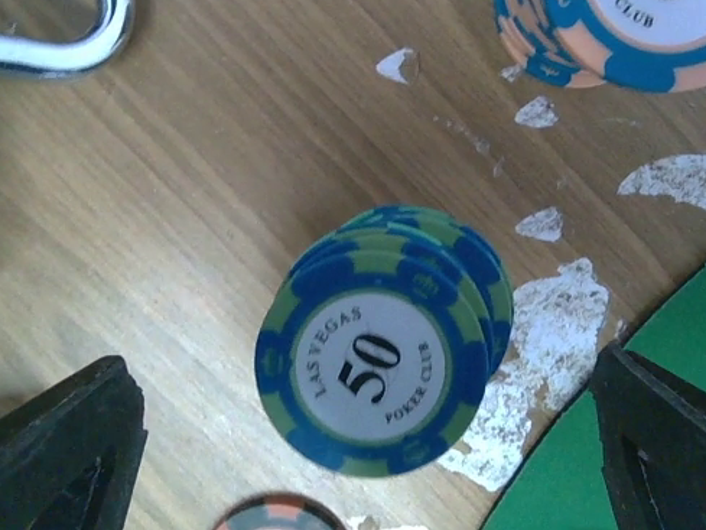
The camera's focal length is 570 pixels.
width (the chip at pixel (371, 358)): 3.9 centimetres
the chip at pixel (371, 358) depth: 9.6 centimetres
